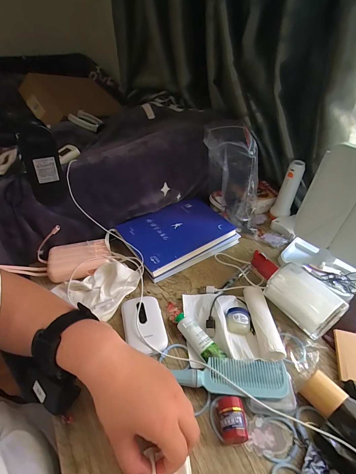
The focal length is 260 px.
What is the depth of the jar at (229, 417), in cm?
30.7
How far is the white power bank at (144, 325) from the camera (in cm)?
39.6
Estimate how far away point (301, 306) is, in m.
0.377
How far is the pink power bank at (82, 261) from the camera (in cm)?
47.1
